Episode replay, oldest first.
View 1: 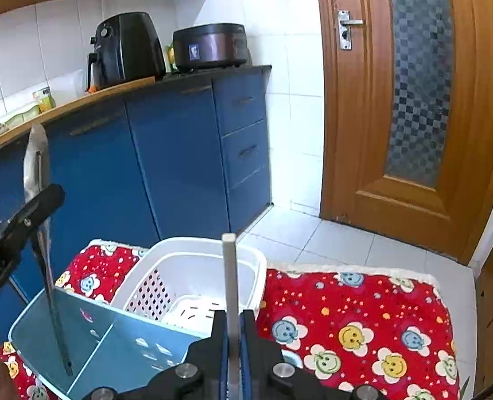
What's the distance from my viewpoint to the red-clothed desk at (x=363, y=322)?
Depth: 26.0 centimetres.
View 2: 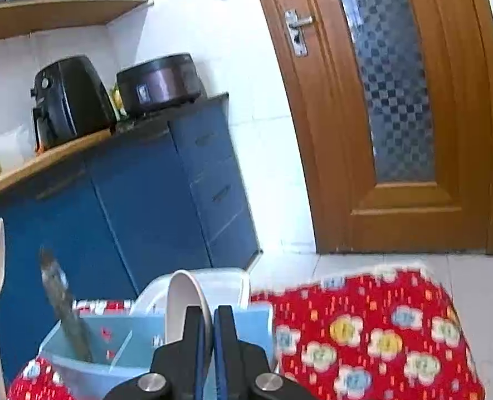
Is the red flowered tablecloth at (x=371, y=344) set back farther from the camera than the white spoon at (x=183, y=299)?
Yes
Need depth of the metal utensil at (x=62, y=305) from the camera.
It's 26.6 centimetres away.
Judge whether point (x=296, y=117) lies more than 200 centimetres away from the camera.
No
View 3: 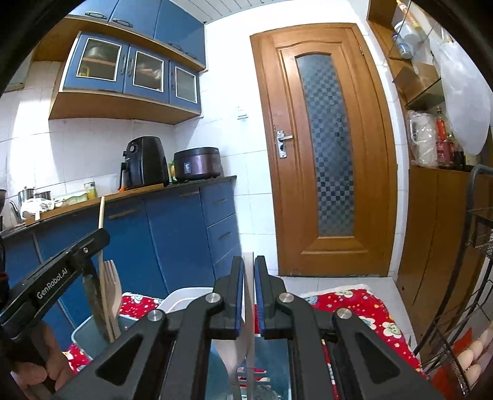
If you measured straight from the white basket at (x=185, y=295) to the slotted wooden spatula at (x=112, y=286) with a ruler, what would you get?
My estimate is 14.2 centimetres.
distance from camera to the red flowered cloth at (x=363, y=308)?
Somewhere near 25.4 centimetres.
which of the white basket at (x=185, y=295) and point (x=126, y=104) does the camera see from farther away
Probably point (x=126, y=104).
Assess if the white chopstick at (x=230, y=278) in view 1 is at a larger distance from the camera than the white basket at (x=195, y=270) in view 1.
No
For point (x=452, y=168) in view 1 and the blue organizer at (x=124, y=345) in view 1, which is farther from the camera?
My answer is point (x=452, y=168) in view 1.
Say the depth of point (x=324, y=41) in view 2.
I'd estimate 115.9 centimetres.
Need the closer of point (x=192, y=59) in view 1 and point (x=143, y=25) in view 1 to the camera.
Point (x=143, y=25) in view 1 is closer.
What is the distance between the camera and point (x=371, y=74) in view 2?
Around 115.3 centimetres.
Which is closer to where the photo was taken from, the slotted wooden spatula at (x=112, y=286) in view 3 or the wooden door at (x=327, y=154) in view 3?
The slotted wooden spatula, it seems.
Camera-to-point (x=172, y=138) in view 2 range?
Roughly 112.5 centimetres from the viewpoint.
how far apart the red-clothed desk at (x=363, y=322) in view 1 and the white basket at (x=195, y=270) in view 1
Roughly 20.1 centimetres in a straight line.
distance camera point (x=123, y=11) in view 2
The depth is 136.9 centimetres.
